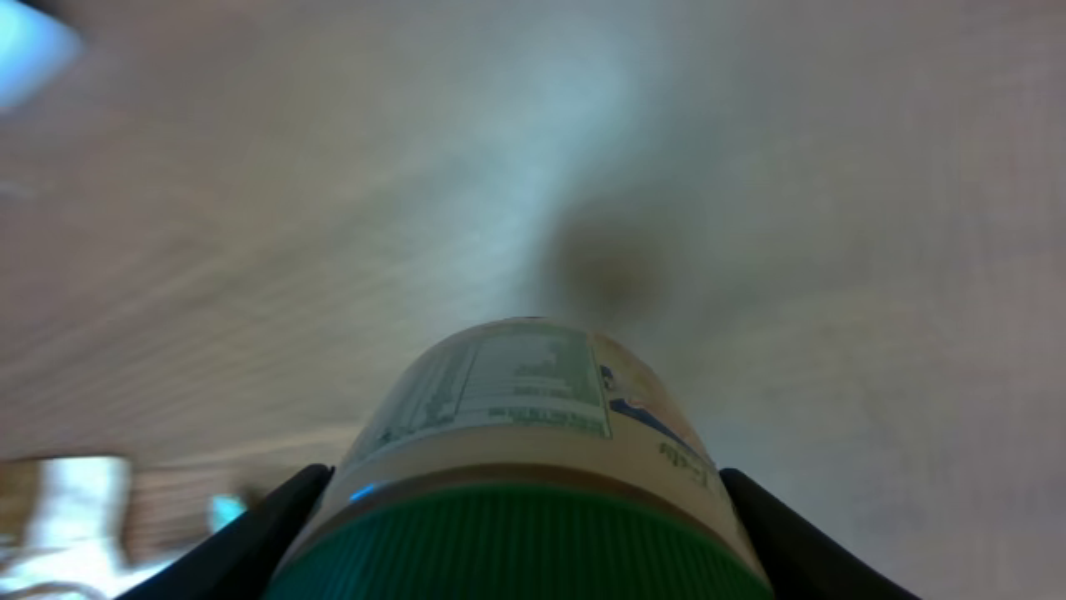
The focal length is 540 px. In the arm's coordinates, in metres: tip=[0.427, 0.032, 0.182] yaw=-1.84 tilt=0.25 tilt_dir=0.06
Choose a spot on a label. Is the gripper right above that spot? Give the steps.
Label: at (507, 382)
Going straight down, the gripper lands at: (560, 296)
Offset right in the image ≈ -0.003 m
Offset up in the image ≈ 0.024 m, ignoring height (the point only appears below the landing spot because of the viewpoint)
Image right, in the arm's axes = (cos(yaw), sin(yaw)) = (cos(-1.84), sin(-1.84)) = (-0.266, -0.964)
Image up, in the arm's axes = (-sin(yaw), cos(yaw)) = (0.964, -0.266)
Move = offset right × image right + offset up × image up = -0.003 × (-0.266, -0.964) + 0.024 × (0.964, -0.266) = (0.024, -0.003) m
Goal = tip + move = (0.427, 0.032) + (0.024, -0.003) = (0.451, 0.029) m
Length of the move = √(0.024² + (-0.003)²) = 0.024 m
Lined up (within 0.02 m)? 0.024 ≥ 0.02, so no
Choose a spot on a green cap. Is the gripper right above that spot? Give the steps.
Green cap: at (533, 542)
Going straight down, the gripper lands at: (560, 296)
Offset right in the image ≈ 0.004 m
Offset up in the image ≈ 0.017 m, ignoring height (the point only appears below the landing spot because of the viewpoint)
Image right, in the arm's axes = (cos(yaw), sin(yaw)) = (cos(-1.84), sin(-1.84)) = (-0.266, -0.964)
Image up, in the arm's axes = (-sin(yaw), cos(yaw)) = (0.964, -0.266)
Move = offset right × image right + offset up × image up = 0.004 × (-0.266, -0.964) + 0.017 × (0.964, -0.266) = (0.015, -0.008) m
Goal = tip + move = (0.427, 0.032) + (0.015, -0.008) = (0.442, 0.024) m
Length of the move = √(0.015² + (-0.008)²) = 0.017 m
Lined up (within 0.02 m)? 0.017 < 0.02, so yes
